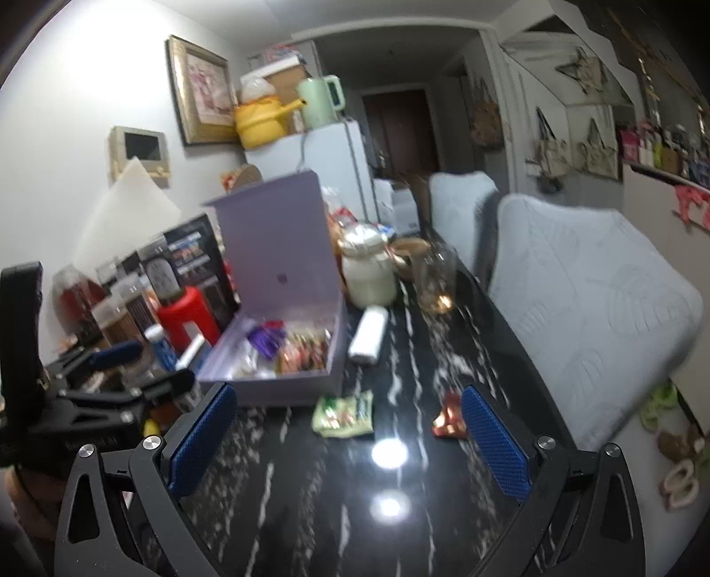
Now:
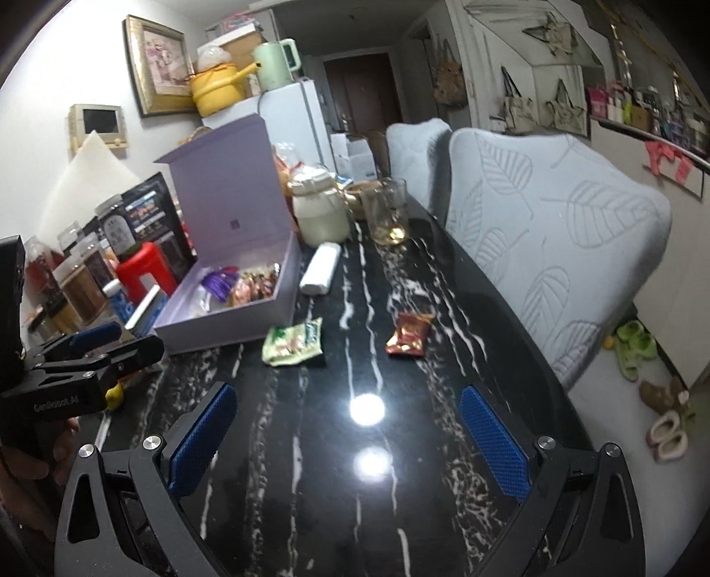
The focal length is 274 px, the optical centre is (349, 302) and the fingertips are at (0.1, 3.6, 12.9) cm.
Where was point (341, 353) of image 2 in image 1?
[389, 429]
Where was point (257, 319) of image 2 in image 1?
[306, 385]
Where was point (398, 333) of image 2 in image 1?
[444, 414]
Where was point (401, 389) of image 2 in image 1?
[443, 468]
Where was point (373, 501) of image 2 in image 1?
[411, 564]
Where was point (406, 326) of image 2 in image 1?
[451, 406]
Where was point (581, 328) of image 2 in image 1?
[608, 411]
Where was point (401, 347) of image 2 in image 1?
[447, 428]
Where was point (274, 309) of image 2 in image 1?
[326, 381]
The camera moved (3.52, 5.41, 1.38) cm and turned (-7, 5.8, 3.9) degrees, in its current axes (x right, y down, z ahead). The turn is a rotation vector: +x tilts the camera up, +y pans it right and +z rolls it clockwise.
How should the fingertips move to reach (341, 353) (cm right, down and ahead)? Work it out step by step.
Same point in image 1: (389, 429)
Lens distortion: too large to triangulate
Depth by eye ≈ 31.0 cm
Right of the camera = (x - centre x) × depth / focal length = (341 - 349) × 31.0 / 274 = -0.9 cm
Down from the camera = (y - centre y) × depth / focal length = (353 - 302) × 31.0 / 274 = 5.8 cm
Offset = (right, down, depth) - fingertips = (-0.9, 5.8, 31.0) - (0.1, 3.6, 12.9) = (-1.0, 2.2, 18.1) cm
Between the fingers? no
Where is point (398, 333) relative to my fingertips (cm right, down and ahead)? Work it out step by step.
Same point in image 1: (444, 414)
Lens distortion: too large to triangulate
Depth by eye ≈ 30.0 cm
Right of the camera ≈ 5.5 cm
Down from the camera ≈ 3.5 cm
Offset = (right, down, depth) - fingertips = (5.5, 3.5, 30.0) - (0.1, 3.6, 12.9) = (5.4, -0.1, 17.1) cm
Between the fingers? no
